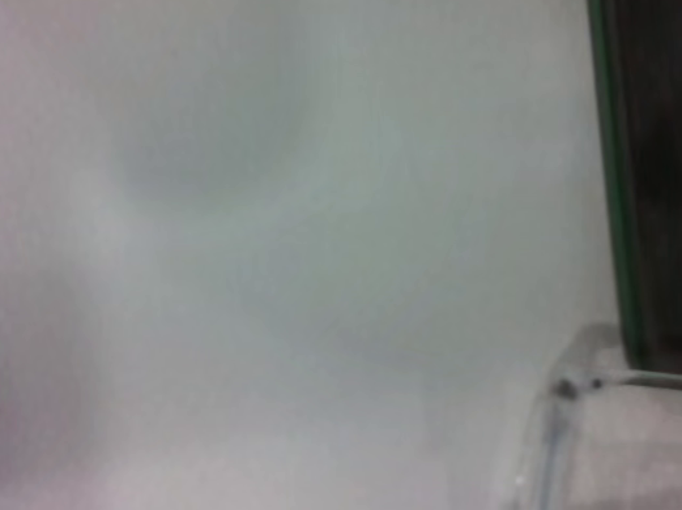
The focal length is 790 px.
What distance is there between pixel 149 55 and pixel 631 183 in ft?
0.49

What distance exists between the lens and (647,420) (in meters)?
0.22

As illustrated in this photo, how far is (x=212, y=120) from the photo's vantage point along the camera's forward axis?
0.794ft

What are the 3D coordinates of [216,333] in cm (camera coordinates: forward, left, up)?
(23.6, 3.7, -2.3)

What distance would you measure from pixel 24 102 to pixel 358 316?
0.12 m

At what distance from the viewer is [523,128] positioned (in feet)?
0.76

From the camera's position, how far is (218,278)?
238 mm

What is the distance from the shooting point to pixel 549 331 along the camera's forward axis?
22.7 centimetres

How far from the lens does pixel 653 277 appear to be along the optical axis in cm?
21.6

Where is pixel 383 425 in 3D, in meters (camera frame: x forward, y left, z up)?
(0.230, -0.012, -0.050)

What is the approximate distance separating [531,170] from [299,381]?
0.302 ft

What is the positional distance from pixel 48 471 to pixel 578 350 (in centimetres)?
15.9

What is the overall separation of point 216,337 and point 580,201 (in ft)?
0.38

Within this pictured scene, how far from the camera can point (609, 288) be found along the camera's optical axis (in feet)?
0.75

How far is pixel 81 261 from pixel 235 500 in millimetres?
85

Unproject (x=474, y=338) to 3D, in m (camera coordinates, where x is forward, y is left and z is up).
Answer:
(0.229, -0.039, -0.024)

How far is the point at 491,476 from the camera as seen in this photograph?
0.743 ft

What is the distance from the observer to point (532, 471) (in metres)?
0.23
